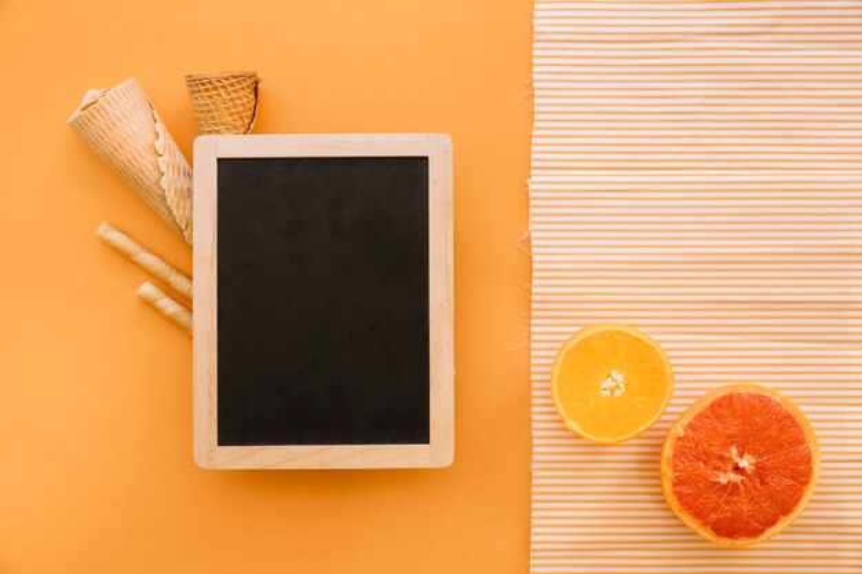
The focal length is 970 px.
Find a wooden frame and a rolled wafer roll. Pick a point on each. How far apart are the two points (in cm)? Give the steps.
Wooden frame: pixel (435, 304), depth: about 58.7 cm
Rolled wafer roll: pixel (138, 150), depth: about 61.0 cm
Gap in the image plane: about 21.0 cm
Depth gap = 61.0 - 58.7 = 2.3 cm
Straight-line distance = sqrt(gap in the image plane^2 + depth gap^2) = sqrt(21.0^2 + 2.3^2) = 21.1 cm
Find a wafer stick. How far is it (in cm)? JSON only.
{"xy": [145, 259], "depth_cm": 63.1}
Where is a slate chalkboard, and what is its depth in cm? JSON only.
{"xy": [322, 302], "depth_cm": 59.3}
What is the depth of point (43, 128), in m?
0.643
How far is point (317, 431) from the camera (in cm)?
59.1
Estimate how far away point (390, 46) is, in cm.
63.7
